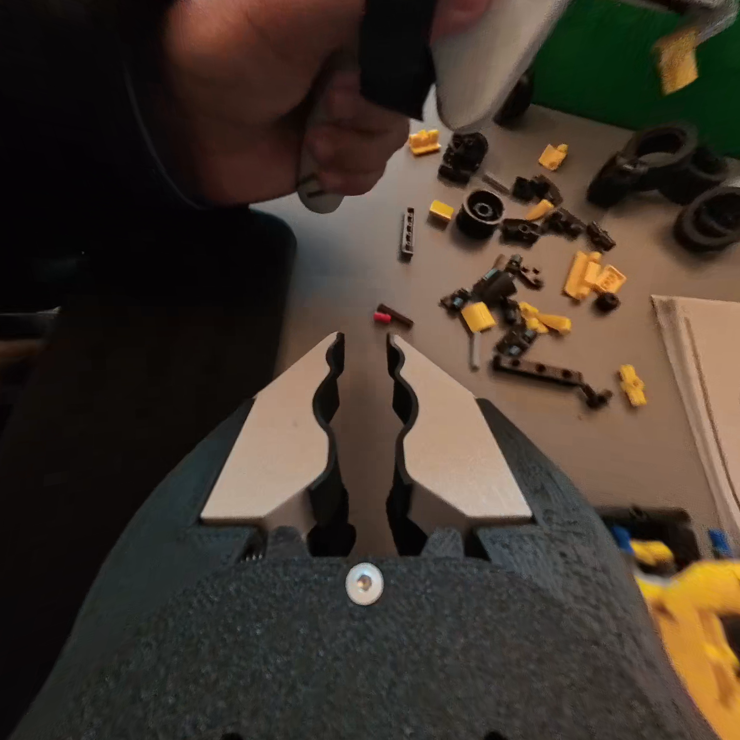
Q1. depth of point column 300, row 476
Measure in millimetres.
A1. 71 mm

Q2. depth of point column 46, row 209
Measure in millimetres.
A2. 132 mm

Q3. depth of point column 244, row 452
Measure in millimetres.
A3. 77 mm

